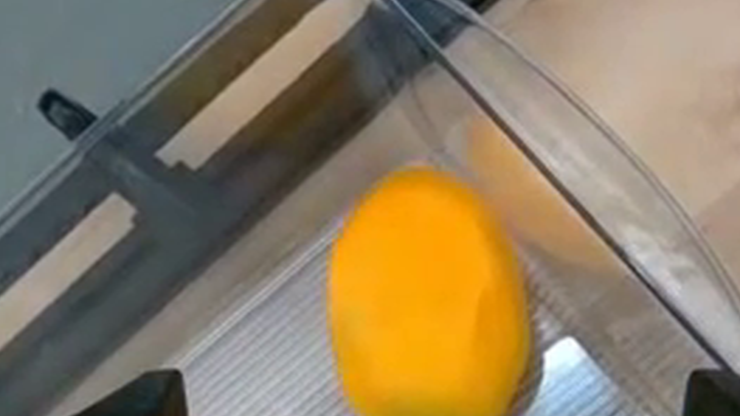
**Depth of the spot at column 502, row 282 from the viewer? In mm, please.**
229

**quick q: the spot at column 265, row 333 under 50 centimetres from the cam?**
yes

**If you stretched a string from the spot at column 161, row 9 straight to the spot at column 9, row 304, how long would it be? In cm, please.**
113.9

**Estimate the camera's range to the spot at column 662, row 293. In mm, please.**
169

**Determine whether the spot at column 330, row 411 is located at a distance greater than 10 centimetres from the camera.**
yes

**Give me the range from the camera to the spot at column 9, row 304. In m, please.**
0.299

